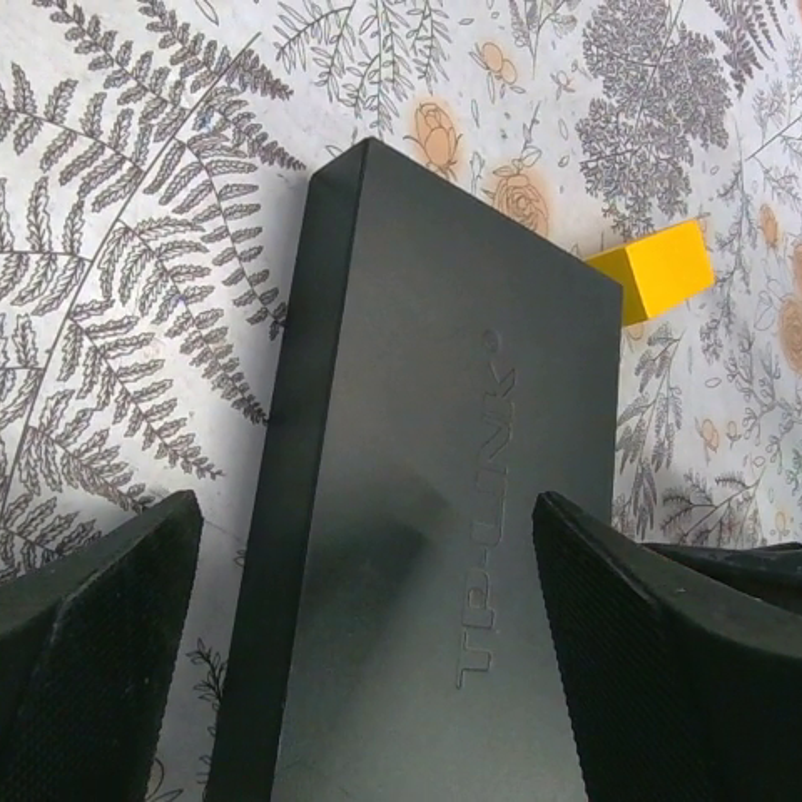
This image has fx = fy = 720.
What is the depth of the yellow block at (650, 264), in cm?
23.4
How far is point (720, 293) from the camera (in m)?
0.310
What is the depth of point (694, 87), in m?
0.318
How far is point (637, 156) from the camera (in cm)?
28.1
